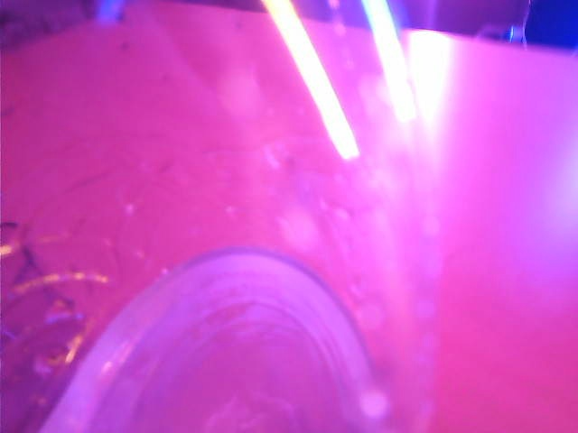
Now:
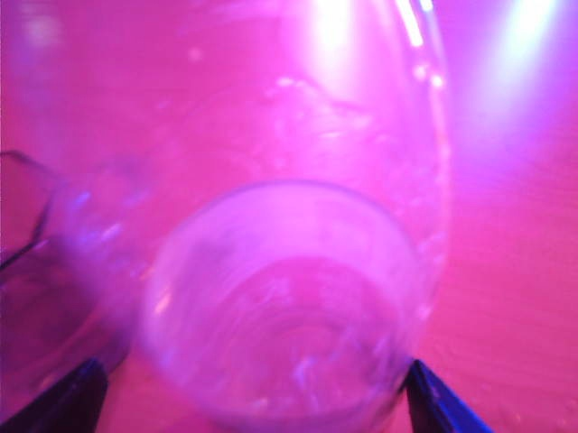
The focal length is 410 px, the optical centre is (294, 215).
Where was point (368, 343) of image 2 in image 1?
out of view
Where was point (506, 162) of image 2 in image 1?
[522, 307]
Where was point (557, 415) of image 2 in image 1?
out of view
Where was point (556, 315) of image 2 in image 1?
out of view
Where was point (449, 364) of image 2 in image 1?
out of view
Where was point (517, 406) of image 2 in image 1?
out of view
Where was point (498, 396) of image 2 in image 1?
out of view
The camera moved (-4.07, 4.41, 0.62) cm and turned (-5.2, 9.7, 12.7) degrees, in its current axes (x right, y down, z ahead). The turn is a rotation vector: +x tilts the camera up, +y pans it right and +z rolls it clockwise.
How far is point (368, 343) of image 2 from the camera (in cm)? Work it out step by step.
In image 1: out of view, so can't triangulate
Depth ≈ 22.1 cm
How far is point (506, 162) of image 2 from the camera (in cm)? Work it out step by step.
In image 1: (522, 307)
Lens distortion: small
With the camera's turn undone = (522, 307) rotated by (5.2, -9.7, -12.7) degrees = (446, 223)
Shift in y = 223 - 162 = 61 px
Pixels from centre = 223 - 215 = 8 px
Depth = (focal length × move down - pixels from centre × move ahead) / shift = (410 × 4.41 - 8 × 0.62) / 61 = (1808.1 - 4.96) / 61 = 1803.14 / 61 = 29.6 cm
